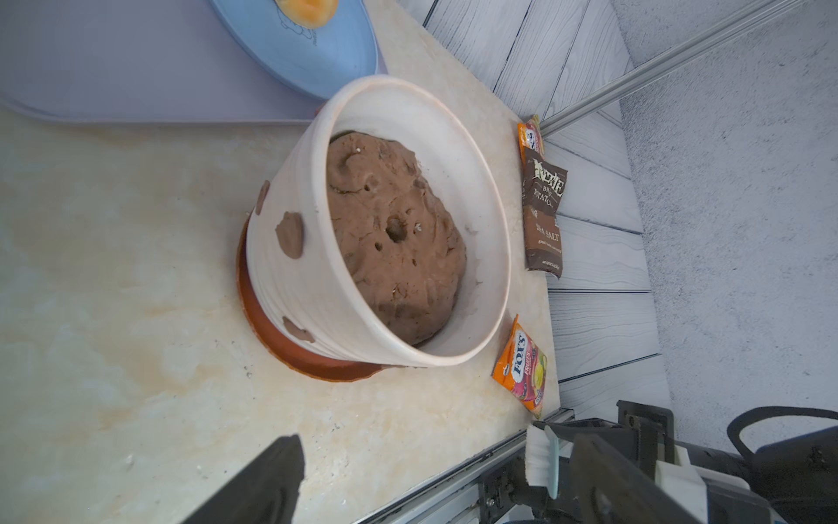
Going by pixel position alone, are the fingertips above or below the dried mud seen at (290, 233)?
Below.
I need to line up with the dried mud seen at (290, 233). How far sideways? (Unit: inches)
3.1in to the left.
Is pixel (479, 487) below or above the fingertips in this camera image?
Below.
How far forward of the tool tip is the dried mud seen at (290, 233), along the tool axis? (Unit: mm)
98mm.
